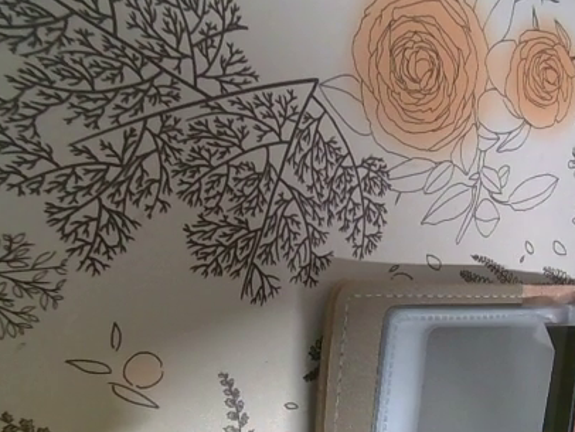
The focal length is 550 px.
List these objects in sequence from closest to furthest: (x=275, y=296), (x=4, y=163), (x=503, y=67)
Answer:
(x=4, y=163) → (x=275, y=296) → (x=503, y=67)

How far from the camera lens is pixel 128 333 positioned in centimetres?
10.4

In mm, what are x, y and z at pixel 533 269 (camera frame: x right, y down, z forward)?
(70, 15, 151)

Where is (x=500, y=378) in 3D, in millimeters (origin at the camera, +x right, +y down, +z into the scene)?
(54, 41, 132)

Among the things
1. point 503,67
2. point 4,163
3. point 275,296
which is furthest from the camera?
point 503,67

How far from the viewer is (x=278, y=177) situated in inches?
4.56

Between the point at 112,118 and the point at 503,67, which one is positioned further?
the point at 503,67

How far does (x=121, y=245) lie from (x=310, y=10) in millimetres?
61

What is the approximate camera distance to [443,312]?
0.127m

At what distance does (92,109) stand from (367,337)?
7.0 centimetres

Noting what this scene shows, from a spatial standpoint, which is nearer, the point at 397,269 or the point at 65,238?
the point at 65,238

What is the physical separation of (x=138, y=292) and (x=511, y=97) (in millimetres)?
105

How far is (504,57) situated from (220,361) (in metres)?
0.104

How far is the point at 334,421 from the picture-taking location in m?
0.116

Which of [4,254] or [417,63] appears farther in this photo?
[417,63]

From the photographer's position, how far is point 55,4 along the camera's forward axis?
0.320ft

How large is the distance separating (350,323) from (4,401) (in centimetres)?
6.6

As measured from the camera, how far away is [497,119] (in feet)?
0.464

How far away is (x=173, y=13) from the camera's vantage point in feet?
0.347

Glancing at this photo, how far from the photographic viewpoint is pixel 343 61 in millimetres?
121

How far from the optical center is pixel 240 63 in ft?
0.365

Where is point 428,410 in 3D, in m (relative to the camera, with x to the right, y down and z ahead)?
(0.033, 0.045, 0.123)

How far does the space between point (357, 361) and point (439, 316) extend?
24mm
